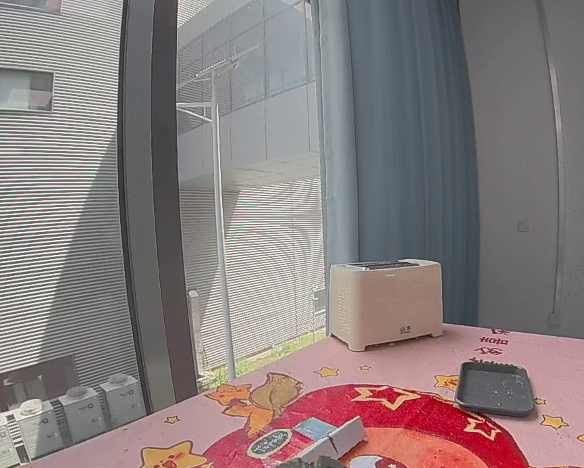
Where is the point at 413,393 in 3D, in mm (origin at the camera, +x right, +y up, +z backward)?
(178, -227, -463)

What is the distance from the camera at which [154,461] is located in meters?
0.319

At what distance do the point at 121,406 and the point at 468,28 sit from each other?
10.723 feet

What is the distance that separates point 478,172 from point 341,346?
2354 millimetres

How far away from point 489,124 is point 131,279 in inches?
104.42

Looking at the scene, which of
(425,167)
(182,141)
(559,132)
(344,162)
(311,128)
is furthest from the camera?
(559,132)

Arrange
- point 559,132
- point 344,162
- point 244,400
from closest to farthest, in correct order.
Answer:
point 244,400
point 344,162
point 559,132

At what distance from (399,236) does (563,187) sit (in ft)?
5.997

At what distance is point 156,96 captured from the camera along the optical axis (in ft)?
2.353

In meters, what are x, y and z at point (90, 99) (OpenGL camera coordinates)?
(-0.466, 0.326, -0.750)

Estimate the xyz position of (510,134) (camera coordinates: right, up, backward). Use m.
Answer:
(1.590, 0.776, -2.344)

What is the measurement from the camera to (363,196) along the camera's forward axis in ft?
3.631

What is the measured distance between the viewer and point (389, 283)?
0.678 metres

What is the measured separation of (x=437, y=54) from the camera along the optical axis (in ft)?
6.292

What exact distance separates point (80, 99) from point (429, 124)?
1.527 meters

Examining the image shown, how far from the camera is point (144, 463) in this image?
313mm

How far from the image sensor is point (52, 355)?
2.235 ft

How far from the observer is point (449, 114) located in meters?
1.995

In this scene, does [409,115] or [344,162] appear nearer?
[344,162]

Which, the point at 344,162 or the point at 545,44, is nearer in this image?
the point at 344,162

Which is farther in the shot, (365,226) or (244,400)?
(365,226)

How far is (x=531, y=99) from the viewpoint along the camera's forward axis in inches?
88.00

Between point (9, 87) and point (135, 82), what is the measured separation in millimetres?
275
